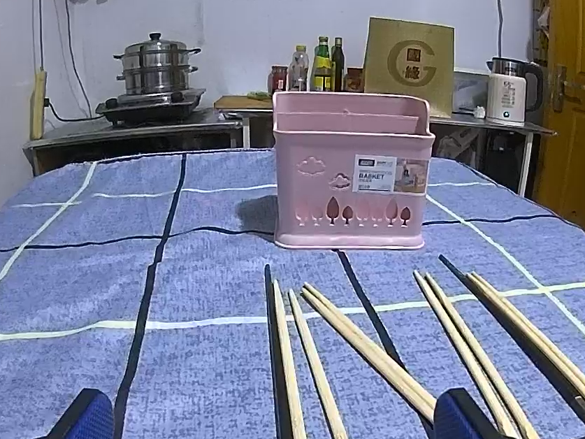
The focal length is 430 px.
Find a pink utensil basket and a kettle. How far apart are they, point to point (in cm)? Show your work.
Pink utensil basket: pixel (350, 175), depth ≈ 37.2 cm
Kettle: pixel (511, 91), depth ≈ 120.4 cm
Offset across the image ≈ 90.3 cm
Depth offset = 120.4 - 37.2 = 83.2 cm
Distance = sqrt(offset across the image^2 + depth offset^2) = sqrt(90.3^2 + 83.2^2) = 122.8 cm
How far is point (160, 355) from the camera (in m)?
0.261
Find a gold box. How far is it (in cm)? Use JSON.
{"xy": [410, 63], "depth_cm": 118.2}
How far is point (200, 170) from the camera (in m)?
0.633
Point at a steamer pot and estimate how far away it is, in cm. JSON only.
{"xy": [159, 66], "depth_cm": 129.4}
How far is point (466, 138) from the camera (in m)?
1.472
